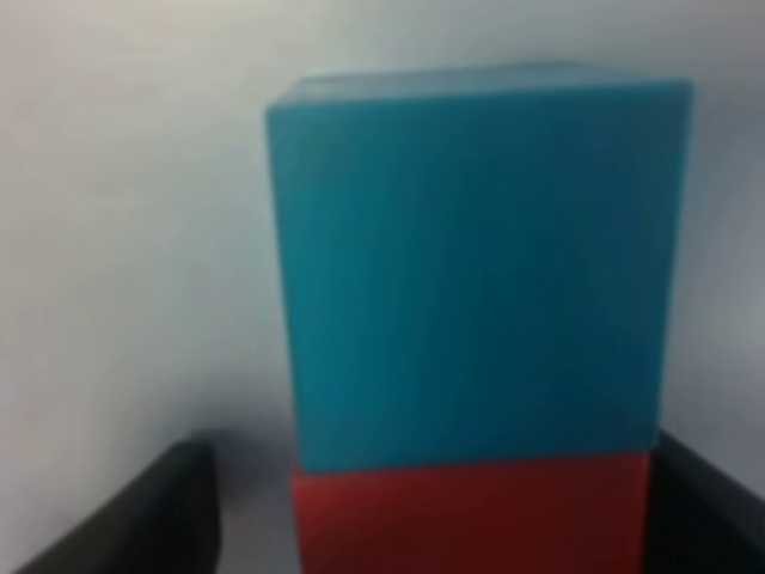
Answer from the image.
Q1. Using screen coordinates where y increases downward, is the dy needed to move a cursor from the red block at (x=562, y=514) to the blue block at (x=476, y=220) negative or positive?
A1. Negative

Q2. What sign is the red block at (x=562, y=514)'s horizontal offset from centre if leftward counts as positive, negative or positive?
A2. Negative

